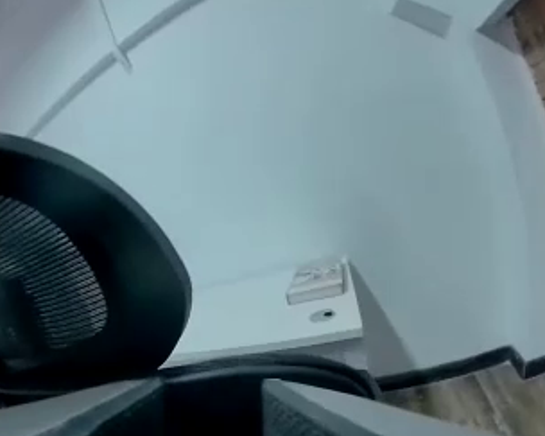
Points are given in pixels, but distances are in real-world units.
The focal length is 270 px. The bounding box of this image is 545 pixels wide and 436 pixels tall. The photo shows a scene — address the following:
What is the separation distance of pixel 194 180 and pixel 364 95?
843mm

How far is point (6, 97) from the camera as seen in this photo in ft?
4.701

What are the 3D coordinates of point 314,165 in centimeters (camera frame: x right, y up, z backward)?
(18.1, 22.1, -117.0)

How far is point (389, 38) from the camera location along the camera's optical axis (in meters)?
1.035

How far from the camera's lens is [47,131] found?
1420 mm

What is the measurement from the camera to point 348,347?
0.614 m

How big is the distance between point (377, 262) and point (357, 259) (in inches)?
3.45

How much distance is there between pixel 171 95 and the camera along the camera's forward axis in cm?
123.7

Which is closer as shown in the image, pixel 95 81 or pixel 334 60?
pixel 334 60

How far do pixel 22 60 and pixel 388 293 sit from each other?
2.804m

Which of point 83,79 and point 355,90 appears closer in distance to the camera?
point 355,90

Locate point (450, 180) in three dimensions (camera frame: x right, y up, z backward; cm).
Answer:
(74.0, 16.4, -107.1)

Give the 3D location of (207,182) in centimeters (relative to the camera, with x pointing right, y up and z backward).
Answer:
(-30.8, 17.6, -126.7)

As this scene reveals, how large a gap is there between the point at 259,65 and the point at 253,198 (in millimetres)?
597

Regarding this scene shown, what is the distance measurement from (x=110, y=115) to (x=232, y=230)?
3.146 feet

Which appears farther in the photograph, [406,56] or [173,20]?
[173,20]

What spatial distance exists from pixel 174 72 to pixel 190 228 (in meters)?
0.794

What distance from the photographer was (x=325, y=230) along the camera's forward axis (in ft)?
3.941

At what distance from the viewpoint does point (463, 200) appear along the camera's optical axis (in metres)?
1.071

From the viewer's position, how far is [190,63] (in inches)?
47.07

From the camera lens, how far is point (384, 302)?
119.4 cm
